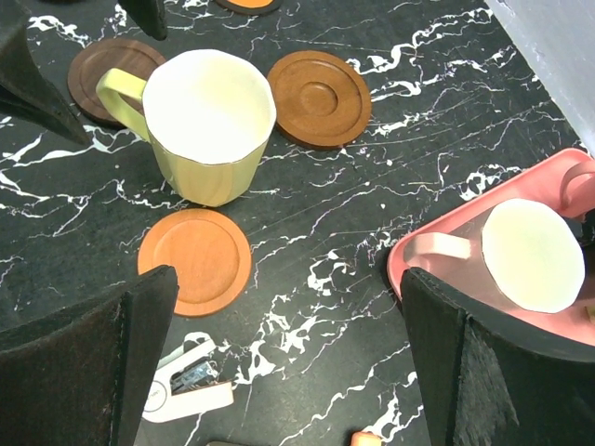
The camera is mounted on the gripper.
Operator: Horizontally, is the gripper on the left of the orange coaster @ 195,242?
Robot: nope
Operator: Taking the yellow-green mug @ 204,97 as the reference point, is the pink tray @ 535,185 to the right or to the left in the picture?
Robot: right
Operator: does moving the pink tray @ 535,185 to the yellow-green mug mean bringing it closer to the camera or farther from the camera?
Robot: closer
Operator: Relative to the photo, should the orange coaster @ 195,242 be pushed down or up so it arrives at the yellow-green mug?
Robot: up
